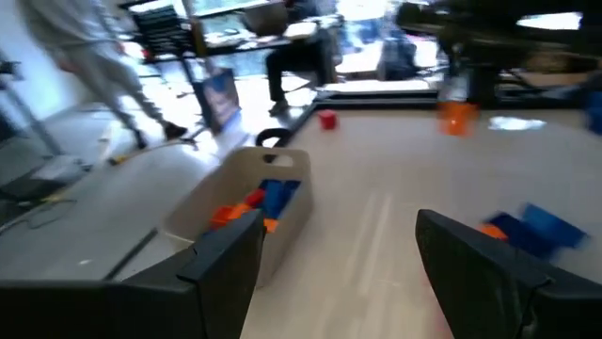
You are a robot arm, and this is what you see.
As the image shows it, is the white bin at (x=224, y=187) left or right of the blue block at (x=552, y=229)?
A. left
B. right
Answer:
A. left
To get the red block at (x=254, y=199) over to the blue block at (x=552, y=229), would it have to go right or left in the image?
A. right
B. left
Answer:
A. right
In terms of width, is the blue block at (x=552, y=229) smaller than 5 cm?
A. Yes
B. No
Answer:
A. Yes
